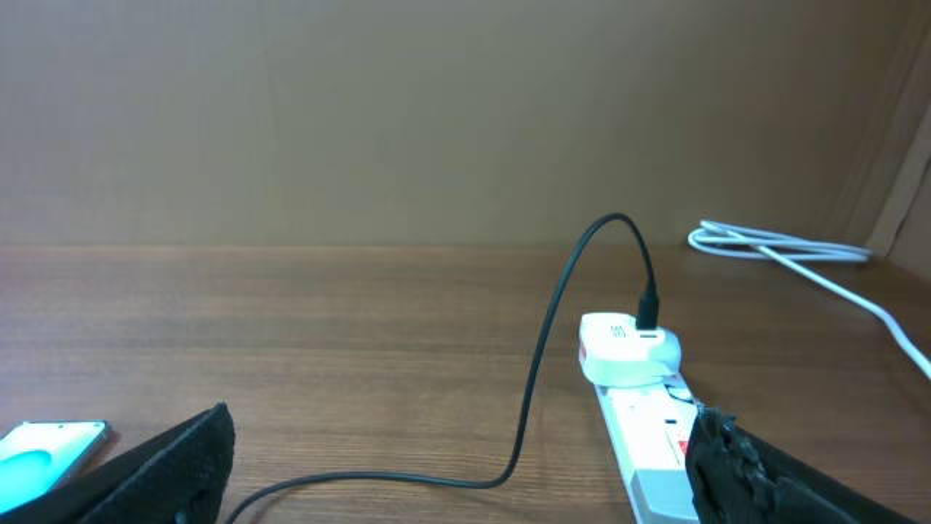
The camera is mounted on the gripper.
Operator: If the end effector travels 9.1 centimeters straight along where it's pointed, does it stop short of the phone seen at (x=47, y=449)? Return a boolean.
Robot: true
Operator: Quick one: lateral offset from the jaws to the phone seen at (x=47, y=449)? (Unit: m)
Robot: About 0.275 meters left, I think.
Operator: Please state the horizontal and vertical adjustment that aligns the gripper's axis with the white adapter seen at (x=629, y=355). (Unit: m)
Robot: The sideways and vertical offset from the gripper's axis to the white adapter seen at (x=629, y=355) is 0.116 meters right and 0.126 meters down.
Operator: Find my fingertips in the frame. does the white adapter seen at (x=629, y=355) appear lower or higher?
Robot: In the frame, the white adapter seen at (x=629, y=355) appears higher than the fingertips.
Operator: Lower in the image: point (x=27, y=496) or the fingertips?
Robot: In the image, point (x=27, y=496) appears lower than the fingertips.
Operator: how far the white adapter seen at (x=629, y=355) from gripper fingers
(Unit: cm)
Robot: The white adapter seen at (x=629, y=355) is 26.4 centimeters away.
